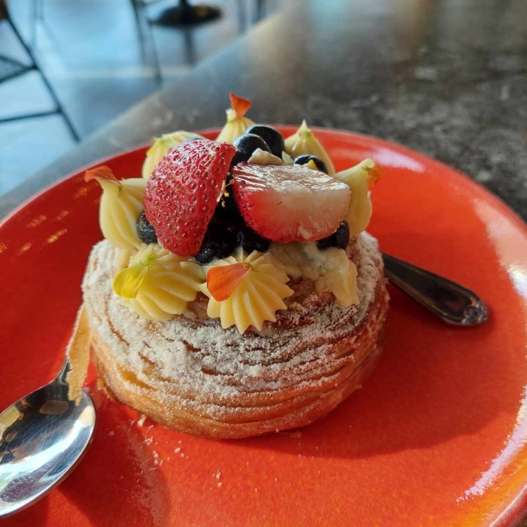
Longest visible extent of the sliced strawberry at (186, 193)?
3.4 centimetres

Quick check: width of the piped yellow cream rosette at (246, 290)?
2.4 centimetres

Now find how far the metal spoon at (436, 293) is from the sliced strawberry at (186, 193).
10.1 centimetres

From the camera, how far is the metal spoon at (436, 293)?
24.9 centimetres

